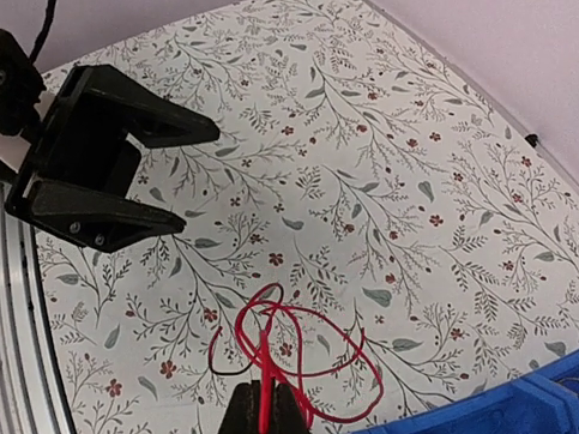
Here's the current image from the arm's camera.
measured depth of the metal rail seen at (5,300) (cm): 42
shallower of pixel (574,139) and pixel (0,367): pixel (0,367)
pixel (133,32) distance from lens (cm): 77
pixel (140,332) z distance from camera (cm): 41
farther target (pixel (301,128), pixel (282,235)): pixel (301,128)
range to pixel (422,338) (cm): 40
